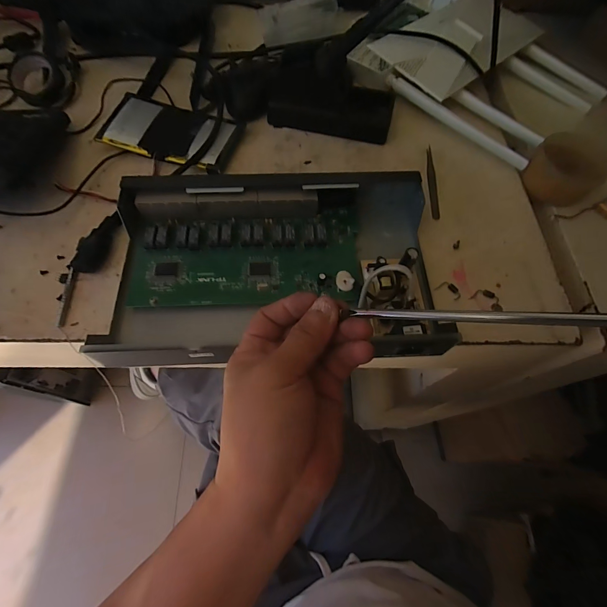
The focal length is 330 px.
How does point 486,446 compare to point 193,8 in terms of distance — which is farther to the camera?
point 486,446

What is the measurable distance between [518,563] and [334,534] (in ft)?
1.59

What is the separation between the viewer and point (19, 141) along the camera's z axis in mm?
340

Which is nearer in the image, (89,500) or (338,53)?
(338,53)

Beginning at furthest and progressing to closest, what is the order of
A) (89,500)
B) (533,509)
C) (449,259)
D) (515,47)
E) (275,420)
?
(89,500)
(533,509)
(515,47)
(449,259)
(275,420)

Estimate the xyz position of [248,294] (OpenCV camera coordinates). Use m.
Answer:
(-0.051, -0.009, 0.305)

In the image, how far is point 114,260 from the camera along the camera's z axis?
32.0cm

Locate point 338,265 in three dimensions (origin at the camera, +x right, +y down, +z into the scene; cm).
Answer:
(3.3, -3.7, 32.0)

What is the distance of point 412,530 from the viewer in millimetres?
417

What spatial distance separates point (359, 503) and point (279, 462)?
31.1 centimetres

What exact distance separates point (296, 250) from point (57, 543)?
104.1 centimetres

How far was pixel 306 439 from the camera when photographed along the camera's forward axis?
6.78 inches

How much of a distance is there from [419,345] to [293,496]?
154 mm

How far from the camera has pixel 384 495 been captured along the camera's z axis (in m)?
0.42

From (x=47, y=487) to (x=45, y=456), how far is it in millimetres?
79

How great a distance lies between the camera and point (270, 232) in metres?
0.32

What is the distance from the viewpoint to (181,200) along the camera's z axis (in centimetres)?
31.3

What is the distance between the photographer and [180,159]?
1.213ft

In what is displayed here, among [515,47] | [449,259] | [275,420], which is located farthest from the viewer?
[515,47]

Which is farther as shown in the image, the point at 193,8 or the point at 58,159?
the point at 193,8

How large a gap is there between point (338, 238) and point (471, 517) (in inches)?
34.36

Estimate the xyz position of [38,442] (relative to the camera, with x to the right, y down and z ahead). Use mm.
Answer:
(-738, 386, 909)

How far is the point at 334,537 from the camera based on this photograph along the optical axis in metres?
0.41
